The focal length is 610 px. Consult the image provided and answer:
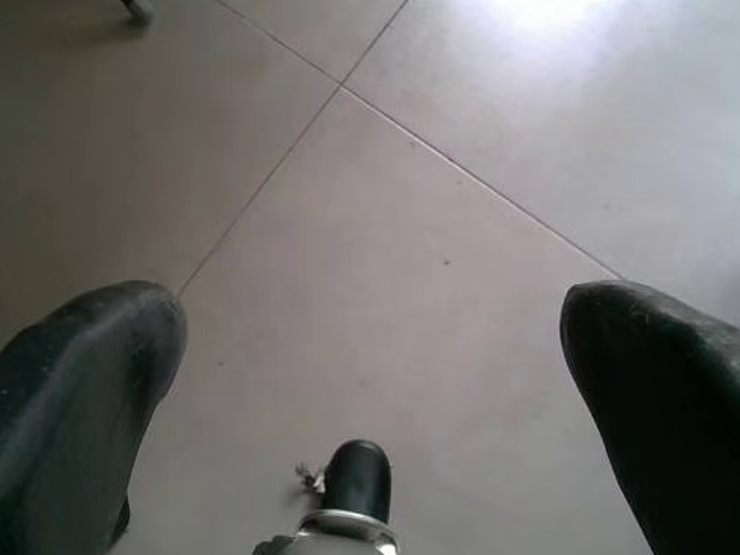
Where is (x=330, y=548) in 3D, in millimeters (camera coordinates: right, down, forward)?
(-19, 126, 288)

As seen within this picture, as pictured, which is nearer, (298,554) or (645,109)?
(298,554)

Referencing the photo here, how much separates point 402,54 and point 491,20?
110mm

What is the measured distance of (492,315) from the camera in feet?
2.181

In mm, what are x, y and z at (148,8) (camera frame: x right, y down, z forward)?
(-271, -329, 723)

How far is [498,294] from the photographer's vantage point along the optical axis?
66.7 cm

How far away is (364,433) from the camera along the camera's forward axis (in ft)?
2.137

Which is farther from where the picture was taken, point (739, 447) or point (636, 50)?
point (636, 50)

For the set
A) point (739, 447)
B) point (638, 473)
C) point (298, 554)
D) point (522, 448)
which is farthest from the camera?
point (522, 448)

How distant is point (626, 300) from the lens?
0.288 feet

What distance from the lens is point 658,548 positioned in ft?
0.266

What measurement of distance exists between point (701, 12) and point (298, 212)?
1.672ft

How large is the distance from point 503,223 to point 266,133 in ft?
0.931

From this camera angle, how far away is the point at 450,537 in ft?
2.110

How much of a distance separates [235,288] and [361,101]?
0.254 metres

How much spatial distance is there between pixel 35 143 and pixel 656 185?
776mm

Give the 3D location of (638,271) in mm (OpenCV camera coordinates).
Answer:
(286, -7, 668)

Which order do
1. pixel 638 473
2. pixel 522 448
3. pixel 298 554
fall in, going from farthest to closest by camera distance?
pixel 522 448, pixel 298 554, pixel 638 473

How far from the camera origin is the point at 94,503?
0.232ft

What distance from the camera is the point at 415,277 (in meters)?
0.669

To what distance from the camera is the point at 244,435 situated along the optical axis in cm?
65.4

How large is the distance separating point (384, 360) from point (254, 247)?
0.189 meters

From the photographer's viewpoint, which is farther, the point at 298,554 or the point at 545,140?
the point at 545,140
